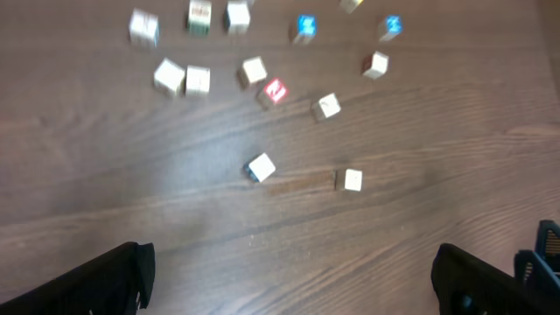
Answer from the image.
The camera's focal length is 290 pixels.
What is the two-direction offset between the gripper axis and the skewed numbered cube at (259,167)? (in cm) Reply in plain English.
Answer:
The sideways and vertical offset from the gripper's axis to the skewed numbered cube at (259,167) is 3.1cm left and 11.9cm down.
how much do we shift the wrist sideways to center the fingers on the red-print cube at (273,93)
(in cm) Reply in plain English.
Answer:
Measured sideways from the fingers, the position of the red-print cube at (273,93) is 1.2cm left.
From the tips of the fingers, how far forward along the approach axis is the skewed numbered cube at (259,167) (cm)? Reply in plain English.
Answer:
Depth-wise, along the approach, the skewed numbered cube at (259,167) lies in front of the fingers by 28.9cm.
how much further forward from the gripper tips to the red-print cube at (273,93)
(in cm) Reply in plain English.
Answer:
Depth-wise, along the approach, the red-print cube at (273,93) lies in front of the fingers by 35.7cm.
